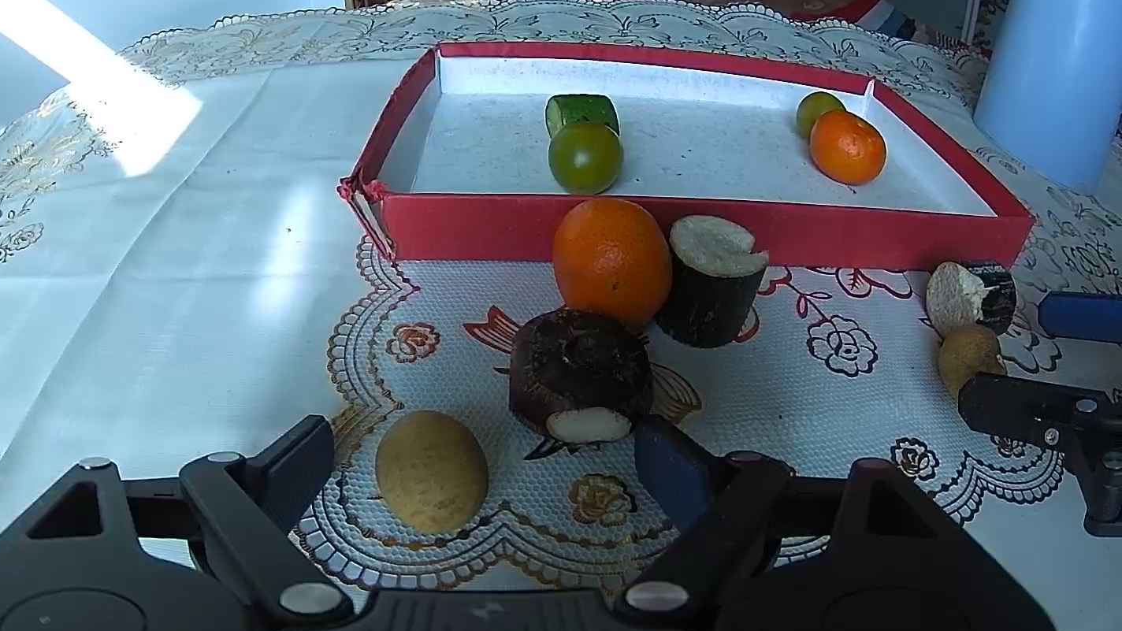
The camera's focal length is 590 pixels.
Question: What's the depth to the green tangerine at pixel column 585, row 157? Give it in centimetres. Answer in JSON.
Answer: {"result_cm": 24.6}

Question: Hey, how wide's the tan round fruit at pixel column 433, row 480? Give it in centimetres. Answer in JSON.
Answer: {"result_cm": 2.7}

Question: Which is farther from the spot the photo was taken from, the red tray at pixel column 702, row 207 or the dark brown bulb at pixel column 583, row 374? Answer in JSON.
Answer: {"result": "red tray"}

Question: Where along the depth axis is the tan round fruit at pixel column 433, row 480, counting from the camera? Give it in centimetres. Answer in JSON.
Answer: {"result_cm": 13.1}

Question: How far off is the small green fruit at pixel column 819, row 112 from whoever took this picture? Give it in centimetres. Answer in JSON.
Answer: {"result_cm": 29.3}

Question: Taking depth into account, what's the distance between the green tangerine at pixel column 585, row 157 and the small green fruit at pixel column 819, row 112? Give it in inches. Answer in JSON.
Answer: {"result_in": 6.5}

